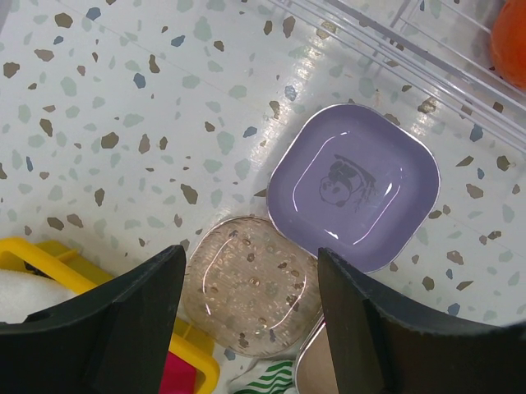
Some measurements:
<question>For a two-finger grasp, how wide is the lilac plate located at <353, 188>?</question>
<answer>6 inches</answer>
